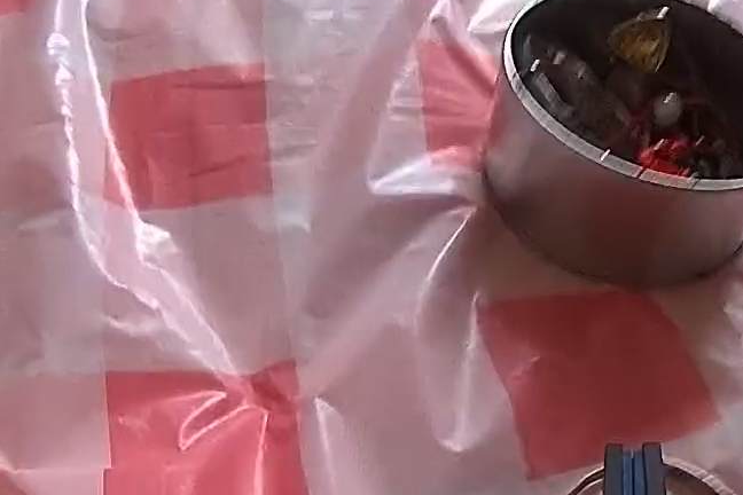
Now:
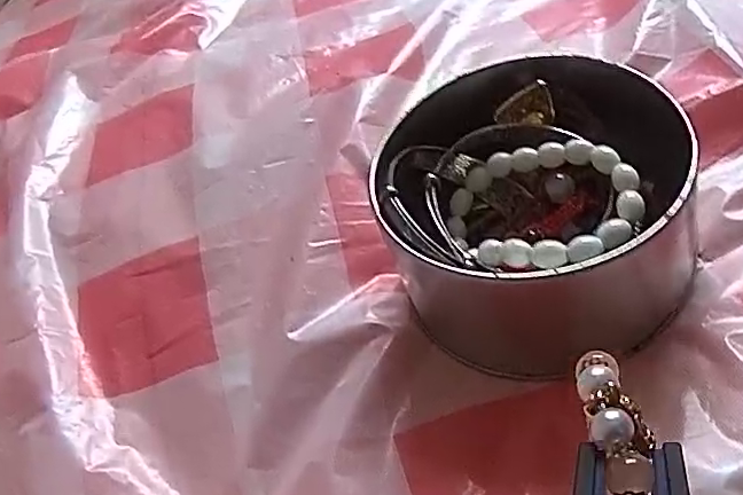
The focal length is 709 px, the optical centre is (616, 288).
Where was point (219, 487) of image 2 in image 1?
[258, 330]
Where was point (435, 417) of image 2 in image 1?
[517, 297]
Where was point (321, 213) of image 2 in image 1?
[405, 74]
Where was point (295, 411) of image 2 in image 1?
[365, 264]
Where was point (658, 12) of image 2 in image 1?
out of view
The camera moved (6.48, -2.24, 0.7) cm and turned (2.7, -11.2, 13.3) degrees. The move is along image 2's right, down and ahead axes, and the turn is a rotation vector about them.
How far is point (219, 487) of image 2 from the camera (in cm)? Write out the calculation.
In image 1: (258, 330)
Lens distortion: too large to triangulate
Estimated depth ≈ 18.2 cm
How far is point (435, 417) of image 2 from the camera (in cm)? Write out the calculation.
In image 1: (517, 297)
Lens distortion: small
Corrected for the turn = (517, 297) rotated by (-2.7, 11.2, -13.3) degrees = (664, 337)
Parallax in x = 664 - 435 = 229 px
Pixels from centre = 664 - 616 = 48 px
Depth = (focal length · move right - pixels from centre · move ahead) / parallax = (709 · 6.48 - 48 · 0.7) / 229 = (4594.32 - 33.6) / 229 = 4560.72 / 229 = 19.9 cm
